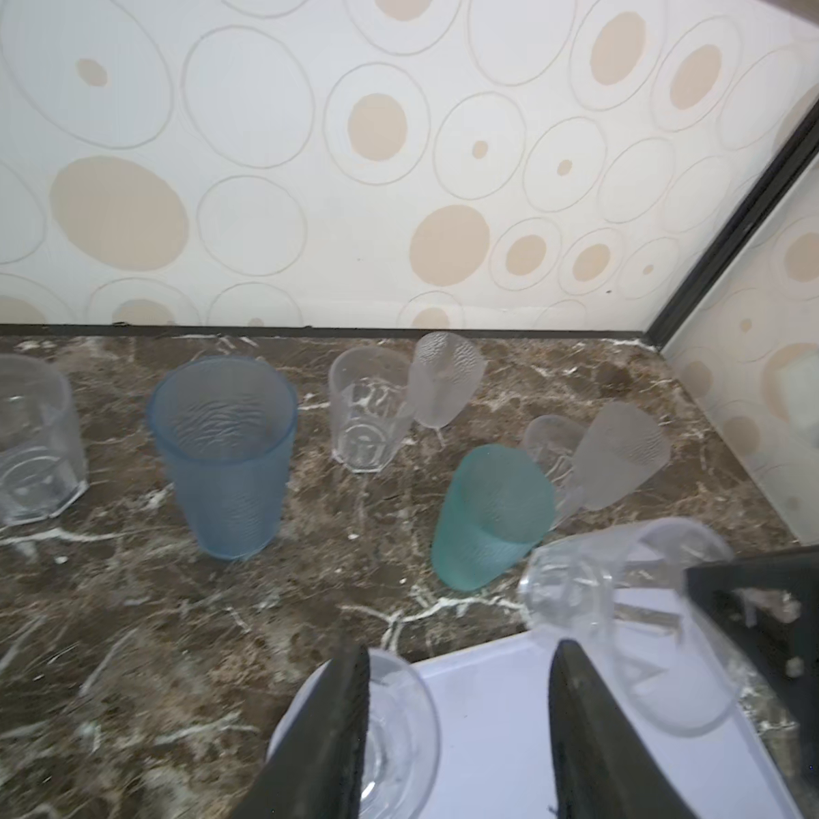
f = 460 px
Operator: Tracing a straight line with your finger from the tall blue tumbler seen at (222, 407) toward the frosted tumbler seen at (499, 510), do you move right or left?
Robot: Right.
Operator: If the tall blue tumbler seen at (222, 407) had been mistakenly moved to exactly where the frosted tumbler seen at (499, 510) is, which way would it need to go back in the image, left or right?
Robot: Left.
